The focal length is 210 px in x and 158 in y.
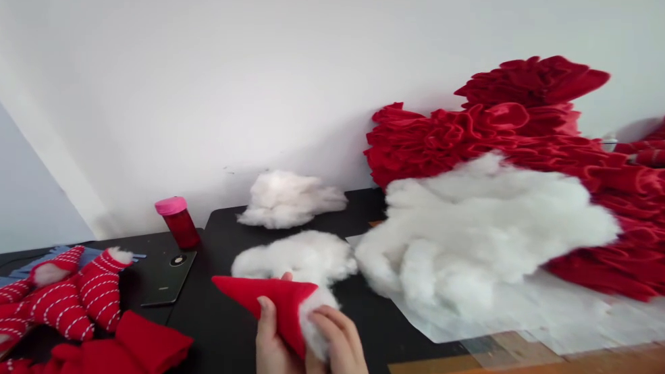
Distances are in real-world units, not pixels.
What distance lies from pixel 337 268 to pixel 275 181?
0.291 meters

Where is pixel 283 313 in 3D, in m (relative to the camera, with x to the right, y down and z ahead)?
(-0.061, 0.196, 0.270)

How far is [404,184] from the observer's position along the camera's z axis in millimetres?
569

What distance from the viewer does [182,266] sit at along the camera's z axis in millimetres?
459

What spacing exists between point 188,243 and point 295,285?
1.326 ft

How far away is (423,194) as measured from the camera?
1.724 ft

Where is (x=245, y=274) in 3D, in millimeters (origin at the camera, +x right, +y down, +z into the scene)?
(-171, 230, 419)

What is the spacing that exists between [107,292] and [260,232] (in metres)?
0.369

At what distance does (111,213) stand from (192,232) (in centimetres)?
37.9

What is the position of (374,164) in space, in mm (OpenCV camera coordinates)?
(121, -98, 741)

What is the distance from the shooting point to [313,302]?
286 millimetres

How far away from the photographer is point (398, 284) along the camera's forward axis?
440 millimetres

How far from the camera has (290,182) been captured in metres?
0.586

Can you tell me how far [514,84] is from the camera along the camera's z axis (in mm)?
612

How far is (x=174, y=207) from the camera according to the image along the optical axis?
1.473ft

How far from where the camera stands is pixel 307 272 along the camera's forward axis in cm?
41.5

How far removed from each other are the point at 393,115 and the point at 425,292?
0.554 meters

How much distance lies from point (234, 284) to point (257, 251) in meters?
0.182
